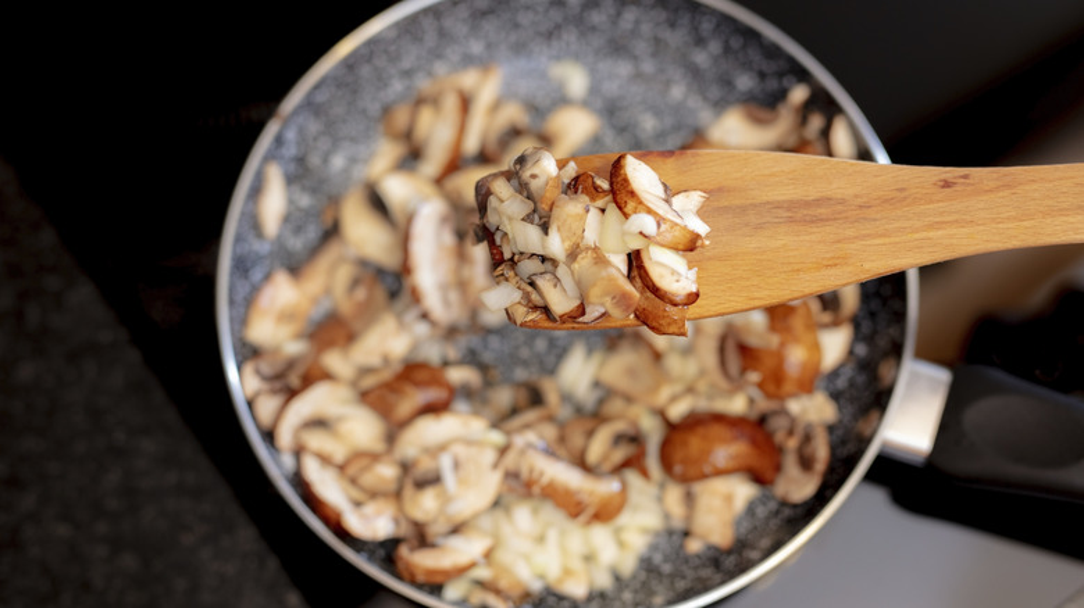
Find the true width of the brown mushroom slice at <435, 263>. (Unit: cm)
About 2.0 centimetres.
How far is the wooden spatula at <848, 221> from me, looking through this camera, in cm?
About 37.8 centimetres.
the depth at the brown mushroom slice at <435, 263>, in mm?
About 463 millimetres.
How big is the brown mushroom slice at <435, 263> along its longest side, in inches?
About 1.9 inches.
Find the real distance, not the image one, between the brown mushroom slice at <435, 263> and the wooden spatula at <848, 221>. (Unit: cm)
About 16.0 centimetres.
